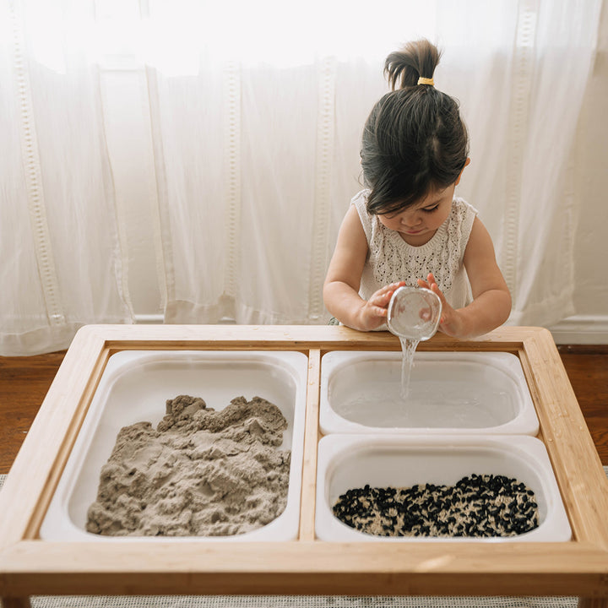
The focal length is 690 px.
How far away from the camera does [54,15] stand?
1.86 m

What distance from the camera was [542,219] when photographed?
82.8 inches

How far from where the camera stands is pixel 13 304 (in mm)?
2201

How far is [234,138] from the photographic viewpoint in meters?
2.03

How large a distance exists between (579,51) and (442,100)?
93 centimetres

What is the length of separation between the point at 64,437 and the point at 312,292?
4.20 feet

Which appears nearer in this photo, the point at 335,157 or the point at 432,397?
the point at 432,397

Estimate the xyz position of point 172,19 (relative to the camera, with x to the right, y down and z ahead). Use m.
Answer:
(-0.36, -0.78, 1.87)

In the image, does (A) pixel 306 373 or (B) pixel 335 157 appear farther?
(B) pixel 335 157

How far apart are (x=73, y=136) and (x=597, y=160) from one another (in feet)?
5.11

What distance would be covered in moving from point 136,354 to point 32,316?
3.70 feet

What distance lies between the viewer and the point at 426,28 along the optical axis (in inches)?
75.0

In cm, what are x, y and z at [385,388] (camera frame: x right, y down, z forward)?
(15, 15, 125)

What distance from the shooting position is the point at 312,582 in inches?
32.7

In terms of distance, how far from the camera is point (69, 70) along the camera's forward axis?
1.91 m

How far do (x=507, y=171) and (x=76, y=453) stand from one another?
5.00ft

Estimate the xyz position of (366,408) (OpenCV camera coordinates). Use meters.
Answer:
(0.11, 0.18, 1.21)

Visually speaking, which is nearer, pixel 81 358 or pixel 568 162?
pixel 81 358

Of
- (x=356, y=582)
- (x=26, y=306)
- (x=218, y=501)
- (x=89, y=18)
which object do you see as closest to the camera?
(x=356, y=582)

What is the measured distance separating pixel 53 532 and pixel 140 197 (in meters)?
1.43

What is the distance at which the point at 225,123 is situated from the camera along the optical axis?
2.01m

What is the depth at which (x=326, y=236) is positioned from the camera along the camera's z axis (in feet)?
7.06

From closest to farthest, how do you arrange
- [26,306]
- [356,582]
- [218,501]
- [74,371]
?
1. [356,582]
2. [218,501]
3. [74,371]
4. [26,306]
